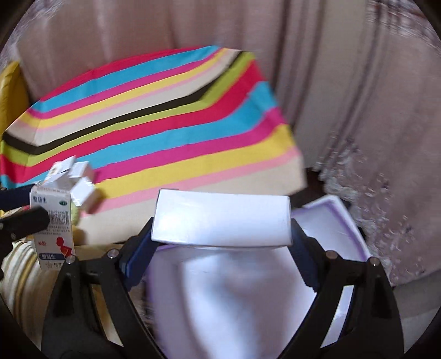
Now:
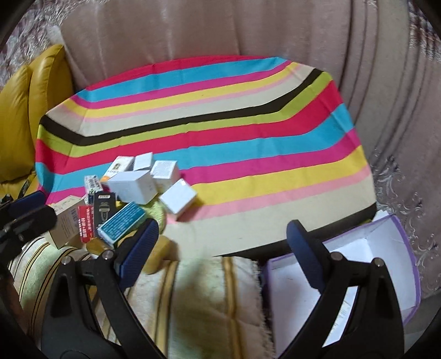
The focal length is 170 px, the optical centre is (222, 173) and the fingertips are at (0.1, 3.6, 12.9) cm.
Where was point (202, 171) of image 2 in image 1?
[115, 167]
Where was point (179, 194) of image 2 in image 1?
[82, 190]
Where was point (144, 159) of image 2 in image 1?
[67, 162]
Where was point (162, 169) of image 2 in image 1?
[77, 169]
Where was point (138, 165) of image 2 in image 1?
[64, 167]
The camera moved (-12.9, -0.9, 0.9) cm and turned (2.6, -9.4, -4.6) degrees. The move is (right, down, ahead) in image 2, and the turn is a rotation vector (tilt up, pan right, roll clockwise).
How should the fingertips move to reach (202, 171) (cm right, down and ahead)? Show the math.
Same point in image 1: (115, 167)
Lens distortion: too large to triangulate
Depth ≈ 30.9 cm
Right of the camera = (x - centre x) * depth / focal length = (202 - 222) * 30.9 / 170 = -3.6 cm
Down from the camera = (y - centre y) * depth / focal length = (171 - 173) * 30.9 / 170 = -0.4 cm
Offset = (right, down, depth) - fingertips = (-3.6, -0.4, 30.9) - (0.1, 3.6, 12.9) = (-3.7, -4.0, 18.0) cm
If I closed now, would that point be between the fingertips? no
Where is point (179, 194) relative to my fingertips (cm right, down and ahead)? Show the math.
Same point in image 1: (82, 190)
Lens distortion: too large to triangulate
Depth ≈ 22.9 cm
Right of the camera ≈ -6.0 cm
Down from the camera ≈ 2.9 cm
Offset = (right, down, depth) - fingertips = (-6.0, 2.9, 22.9) - (0.1, 3.6, 12.9) = (-6.1, -0.7, 10.0) cm
If I closed now, would that point be between the fingertips? no
